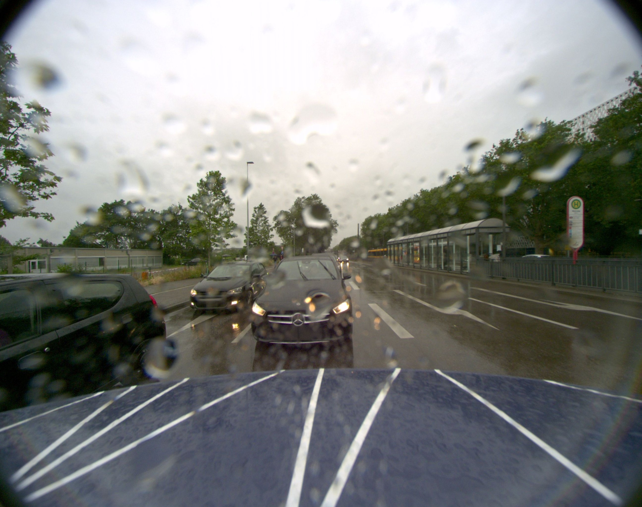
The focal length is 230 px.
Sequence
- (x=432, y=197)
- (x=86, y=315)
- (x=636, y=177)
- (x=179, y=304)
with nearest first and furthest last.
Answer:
1. (x=86, y=315)
2. (x=179, y=304)
3. (x=636, y=177)
4. (x=432, y=197)

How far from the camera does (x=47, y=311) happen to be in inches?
104

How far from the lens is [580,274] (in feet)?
23.9

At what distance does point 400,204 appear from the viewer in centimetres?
7063

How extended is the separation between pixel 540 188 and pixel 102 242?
96.9 meters

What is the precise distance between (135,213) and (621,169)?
88.3 metres

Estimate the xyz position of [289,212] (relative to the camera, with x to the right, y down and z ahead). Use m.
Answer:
(-8.64, -11.63, 59.89)

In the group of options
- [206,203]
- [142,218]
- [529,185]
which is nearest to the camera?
[206,203]

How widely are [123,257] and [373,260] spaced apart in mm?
48205

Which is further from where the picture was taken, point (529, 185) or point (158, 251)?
point (158, 251)

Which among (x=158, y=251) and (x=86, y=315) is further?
(x=158, y=251)

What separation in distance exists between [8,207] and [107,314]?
8322 millimetres

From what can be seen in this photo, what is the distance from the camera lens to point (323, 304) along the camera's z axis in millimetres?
3683

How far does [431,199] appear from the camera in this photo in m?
50.9

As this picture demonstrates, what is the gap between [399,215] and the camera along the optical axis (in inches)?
2568

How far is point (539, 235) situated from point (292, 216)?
47.9 m

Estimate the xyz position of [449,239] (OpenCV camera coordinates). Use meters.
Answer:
(8.31, -1.07, 14.69)

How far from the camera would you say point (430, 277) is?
1441cm

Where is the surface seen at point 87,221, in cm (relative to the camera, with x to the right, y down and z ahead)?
(-6056, -886, 5805)

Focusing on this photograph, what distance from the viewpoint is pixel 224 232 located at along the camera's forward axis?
59.2ft

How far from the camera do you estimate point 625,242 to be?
34.6 meters

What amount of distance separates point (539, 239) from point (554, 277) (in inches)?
1424
